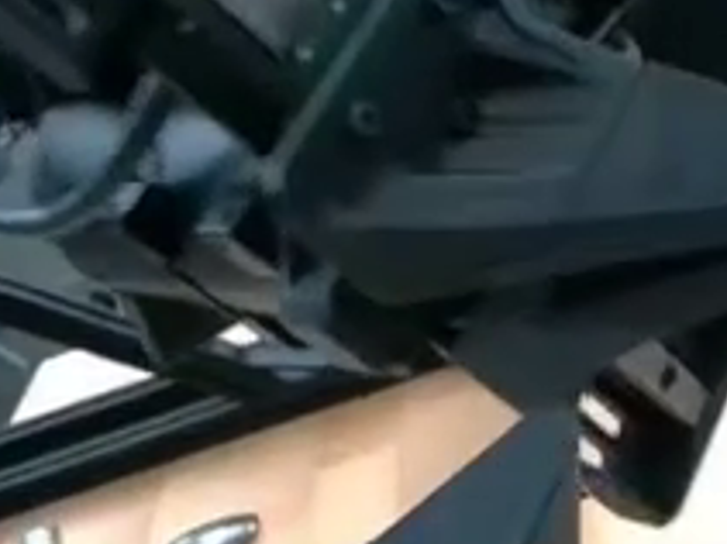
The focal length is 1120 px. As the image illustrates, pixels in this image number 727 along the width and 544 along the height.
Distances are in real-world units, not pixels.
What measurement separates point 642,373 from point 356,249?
8.8 centimetres

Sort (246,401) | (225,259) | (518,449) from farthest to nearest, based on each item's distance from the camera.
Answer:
(246,401) > (225,259) > (518,449)

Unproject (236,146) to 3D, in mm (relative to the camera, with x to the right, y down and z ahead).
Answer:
(-20, -21, 200)

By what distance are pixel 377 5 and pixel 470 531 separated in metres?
0.118

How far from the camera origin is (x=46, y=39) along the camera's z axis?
6.70 inches

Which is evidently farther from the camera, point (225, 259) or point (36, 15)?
point (225, 259)

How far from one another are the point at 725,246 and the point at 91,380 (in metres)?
0.740

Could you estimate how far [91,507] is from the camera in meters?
0.699

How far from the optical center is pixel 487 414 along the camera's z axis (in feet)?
2.007

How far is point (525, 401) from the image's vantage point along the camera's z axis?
20.2 centimetres

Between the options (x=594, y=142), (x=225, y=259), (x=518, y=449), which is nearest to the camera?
(x=518, y=449)

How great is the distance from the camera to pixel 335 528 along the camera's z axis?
0.581 meters

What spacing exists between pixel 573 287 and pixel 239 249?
0.207ft

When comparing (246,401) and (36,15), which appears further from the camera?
(246,401)

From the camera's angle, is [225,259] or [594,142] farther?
[225,259]

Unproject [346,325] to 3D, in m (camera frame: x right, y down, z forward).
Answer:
(-0.002, 0.010, 0.204)

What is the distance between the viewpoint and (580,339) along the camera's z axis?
7.04 inches

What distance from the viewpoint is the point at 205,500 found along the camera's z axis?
2.149 ft

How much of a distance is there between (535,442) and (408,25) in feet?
0.326

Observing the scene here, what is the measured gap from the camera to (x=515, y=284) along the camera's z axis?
0.558 feet

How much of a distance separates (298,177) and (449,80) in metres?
0.031

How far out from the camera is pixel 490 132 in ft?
0.557

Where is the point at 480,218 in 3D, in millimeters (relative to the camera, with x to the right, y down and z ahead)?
(17, -8, 159)
